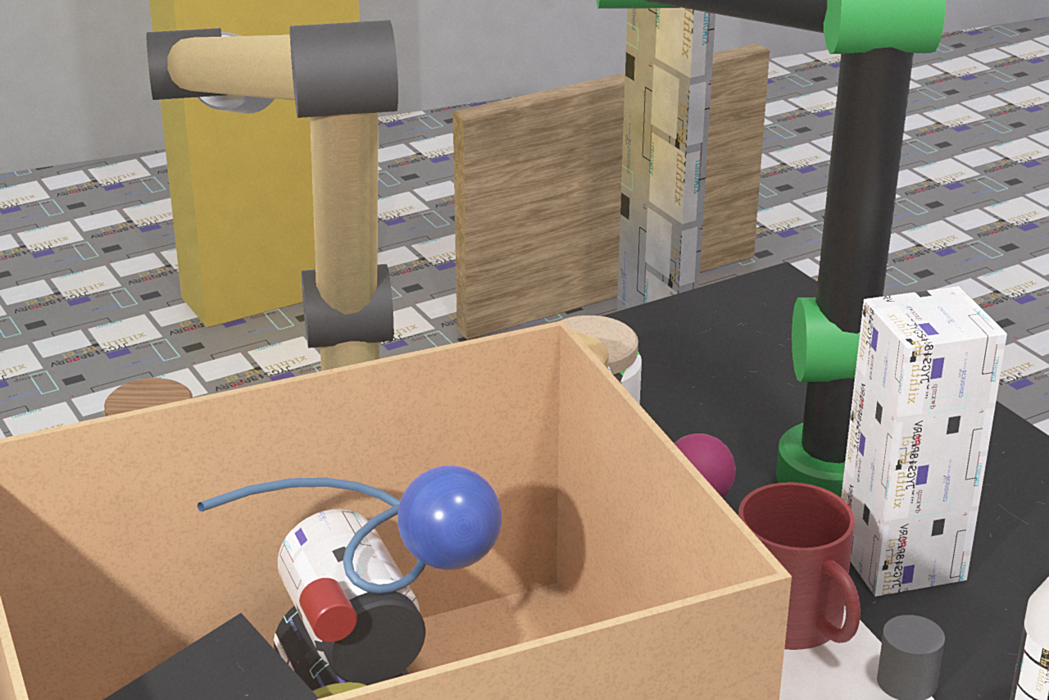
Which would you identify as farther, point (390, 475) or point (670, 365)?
point (670, 365)

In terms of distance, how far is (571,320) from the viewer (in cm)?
142.5

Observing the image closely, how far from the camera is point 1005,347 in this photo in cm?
318.5

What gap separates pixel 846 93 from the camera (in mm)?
1236

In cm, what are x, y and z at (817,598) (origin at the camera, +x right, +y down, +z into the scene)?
(20.1, 17.0, 122.6)

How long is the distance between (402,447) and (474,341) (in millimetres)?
87

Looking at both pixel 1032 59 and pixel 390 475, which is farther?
pixel 1032 59

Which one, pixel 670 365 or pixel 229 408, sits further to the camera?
pixel 670 365

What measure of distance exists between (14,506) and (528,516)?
358mm

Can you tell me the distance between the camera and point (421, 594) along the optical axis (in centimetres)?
125.9

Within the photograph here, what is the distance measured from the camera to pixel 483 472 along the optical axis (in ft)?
4.031

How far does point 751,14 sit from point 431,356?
38.0 cm

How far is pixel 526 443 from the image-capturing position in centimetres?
123.1

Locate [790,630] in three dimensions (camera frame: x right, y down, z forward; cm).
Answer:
(18.4, 19.4, 123.8)

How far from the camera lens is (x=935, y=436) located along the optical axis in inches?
48.69

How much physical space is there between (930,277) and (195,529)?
247.1 cm

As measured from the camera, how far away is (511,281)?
3186mm
